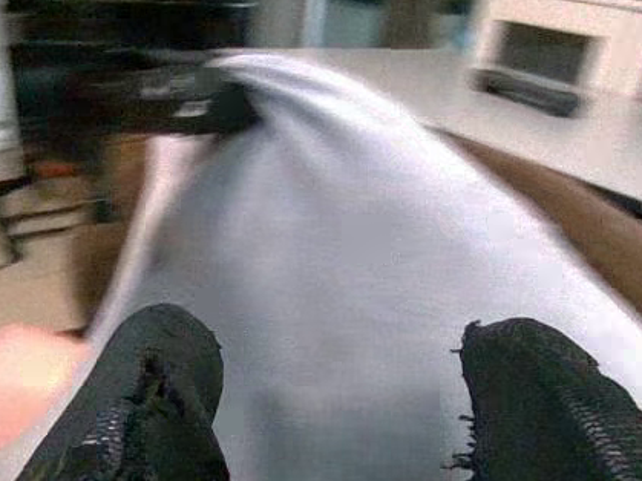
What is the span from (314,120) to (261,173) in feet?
0.11

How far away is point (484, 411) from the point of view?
97 mm

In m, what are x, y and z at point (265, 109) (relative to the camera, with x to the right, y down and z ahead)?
(-0.023, -0.055, 0.267)

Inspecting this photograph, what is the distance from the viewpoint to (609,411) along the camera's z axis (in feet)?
0.23

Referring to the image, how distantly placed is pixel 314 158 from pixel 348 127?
0.060 feet

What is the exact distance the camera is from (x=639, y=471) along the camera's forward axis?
0.06m

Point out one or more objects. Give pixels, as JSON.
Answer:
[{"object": "pillow", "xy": [324, 273]}]

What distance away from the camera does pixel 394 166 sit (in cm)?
24.3

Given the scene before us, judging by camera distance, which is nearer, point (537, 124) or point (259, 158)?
point (259, 158)

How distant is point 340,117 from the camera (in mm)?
251

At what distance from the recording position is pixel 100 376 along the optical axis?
7.2 cm

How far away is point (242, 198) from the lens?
0.887 ft

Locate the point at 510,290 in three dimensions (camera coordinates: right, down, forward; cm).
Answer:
(6.5, 1.7, 22.0)

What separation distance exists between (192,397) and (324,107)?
0.19 meters

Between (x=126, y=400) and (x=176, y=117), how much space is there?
0.22 m

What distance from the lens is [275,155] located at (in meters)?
0.27
